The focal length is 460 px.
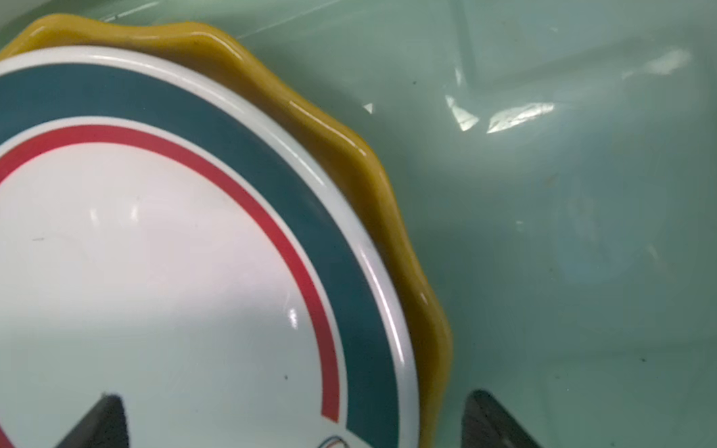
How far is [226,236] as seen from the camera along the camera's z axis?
0.407 feet

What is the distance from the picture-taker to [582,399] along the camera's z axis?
0.531 feet

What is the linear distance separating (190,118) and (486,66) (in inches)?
3.29

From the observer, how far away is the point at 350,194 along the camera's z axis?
0.392 ft

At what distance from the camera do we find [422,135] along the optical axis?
0.139 m

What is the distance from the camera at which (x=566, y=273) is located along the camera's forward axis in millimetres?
149

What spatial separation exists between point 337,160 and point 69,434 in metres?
0.078

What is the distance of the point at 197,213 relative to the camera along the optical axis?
123mm

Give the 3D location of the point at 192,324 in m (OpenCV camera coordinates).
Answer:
(-0.051, 0.028, 0.136)

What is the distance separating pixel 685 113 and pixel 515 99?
0.138ft

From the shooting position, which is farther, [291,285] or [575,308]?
[575,308]

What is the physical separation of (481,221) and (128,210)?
0.347ft

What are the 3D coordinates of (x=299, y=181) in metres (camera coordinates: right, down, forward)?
(-0.015, -0.010, 0.110)

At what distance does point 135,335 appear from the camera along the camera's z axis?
5.53 inches

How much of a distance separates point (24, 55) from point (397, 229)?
111mm

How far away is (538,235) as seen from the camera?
0.147m

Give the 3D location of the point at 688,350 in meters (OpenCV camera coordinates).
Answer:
(0.094, 0.033, 0.154)

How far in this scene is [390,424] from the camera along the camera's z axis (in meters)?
0.129

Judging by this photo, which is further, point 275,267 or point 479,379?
point 479,379
